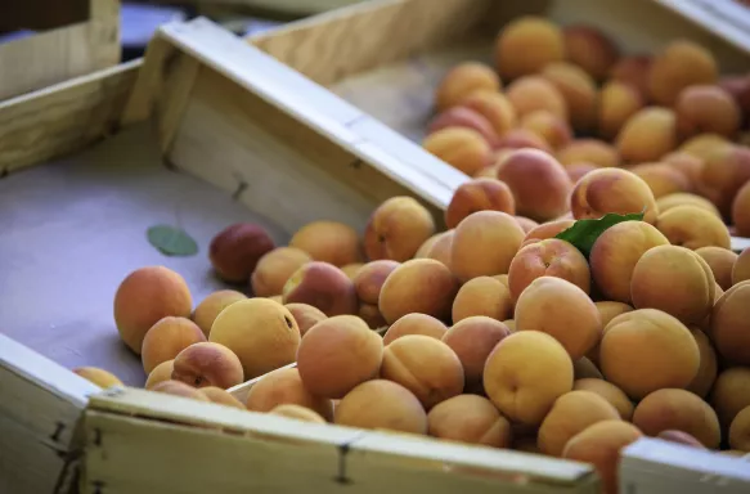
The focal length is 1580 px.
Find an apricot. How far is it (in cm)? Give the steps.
Location: (649, 353)
Opposite edges: (600, 347), (699, 358)
Size in the image = sqrt((699 - 600)^2 + (358 - 347)^2) = 100 px
True size ≈ 4.9 cm
Distance = focal length * true size / size in the image = 1580 * 4.9 / 100 = 77.4 cm
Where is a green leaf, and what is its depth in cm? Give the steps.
Location: (593, 229)
Opposite edges: (555, 237), (645, 210)
Size in the image = sqrt((645 - 555)^2 + (237 - 210)^2) = 94 px
True size ≈ 5.1 cm
Distance = focal length * true size / size in the image = 1580 * 5.1 / 94 = 85.7 cm
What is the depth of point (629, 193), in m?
0.904
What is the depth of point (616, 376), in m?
0.786
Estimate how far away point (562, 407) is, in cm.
74.7
